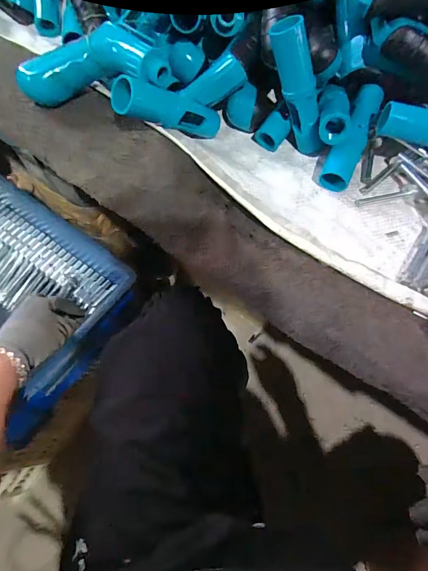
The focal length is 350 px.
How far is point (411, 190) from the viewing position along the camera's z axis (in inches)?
14.07

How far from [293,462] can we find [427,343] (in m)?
0.605

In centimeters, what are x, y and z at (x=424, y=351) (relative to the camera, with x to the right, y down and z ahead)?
(18.2, 5.7, 30.3)

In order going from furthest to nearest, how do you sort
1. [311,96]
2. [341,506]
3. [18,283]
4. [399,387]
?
[341,506] → [18,283] → [311,96] → [399,387]

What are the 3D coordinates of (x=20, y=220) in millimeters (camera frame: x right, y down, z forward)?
(-335, -113, 607)

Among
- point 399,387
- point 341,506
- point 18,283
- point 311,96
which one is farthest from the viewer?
point 341,506

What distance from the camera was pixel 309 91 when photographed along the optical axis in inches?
13.18

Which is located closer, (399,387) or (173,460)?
(399,387)

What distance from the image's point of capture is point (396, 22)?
32.0 cm

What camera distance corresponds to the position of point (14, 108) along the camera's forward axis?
0.343 m

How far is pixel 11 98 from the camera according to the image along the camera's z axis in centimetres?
34.6

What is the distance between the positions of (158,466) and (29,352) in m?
0.193

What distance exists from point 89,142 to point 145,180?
0.276 ft

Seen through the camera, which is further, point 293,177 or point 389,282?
point 293,177

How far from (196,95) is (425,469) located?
0.419 metres

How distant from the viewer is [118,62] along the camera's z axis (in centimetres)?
31.4

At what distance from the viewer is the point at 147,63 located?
309 millimetres

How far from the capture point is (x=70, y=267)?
0.580m

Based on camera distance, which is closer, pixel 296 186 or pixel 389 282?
pixel 389 282

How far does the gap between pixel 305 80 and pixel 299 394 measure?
692 mm

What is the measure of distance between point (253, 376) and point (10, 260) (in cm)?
58.7

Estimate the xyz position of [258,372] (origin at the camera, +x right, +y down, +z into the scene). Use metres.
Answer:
(0.111, 0.218, 0.875)

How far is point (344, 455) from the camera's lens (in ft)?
2.602
